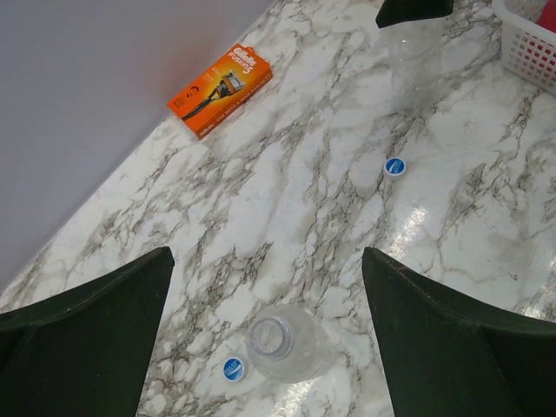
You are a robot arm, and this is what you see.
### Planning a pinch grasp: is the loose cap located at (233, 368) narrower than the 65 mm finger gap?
Yes

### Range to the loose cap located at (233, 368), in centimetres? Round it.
42

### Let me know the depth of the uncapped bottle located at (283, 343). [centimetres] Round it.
24

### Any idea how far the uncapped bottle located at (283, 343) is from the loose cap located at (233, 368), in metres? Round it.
0.21

